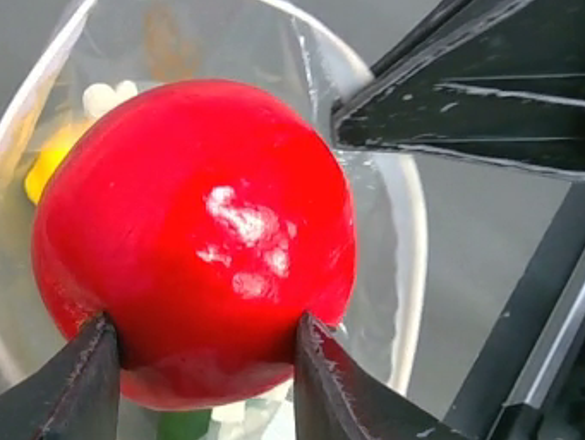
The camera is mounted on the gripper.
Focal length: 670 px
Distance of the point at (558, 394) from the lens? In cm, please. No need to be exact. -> Estimated at 44 cm.
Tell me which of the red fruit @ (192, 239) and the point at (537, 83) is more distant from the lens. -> Looks like the point at (537, 83).
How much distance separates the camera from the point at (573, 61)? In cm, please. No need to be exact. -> Its depth is about 19 cm.
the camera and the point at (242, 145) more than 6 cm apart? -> Yep.
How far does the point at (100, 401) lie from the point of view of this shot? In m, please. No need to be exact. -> Depth: 0.10 m.
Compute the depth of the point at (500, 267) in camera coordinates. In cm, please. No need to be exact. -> The camera is 46 cm from the point at (500, 267).
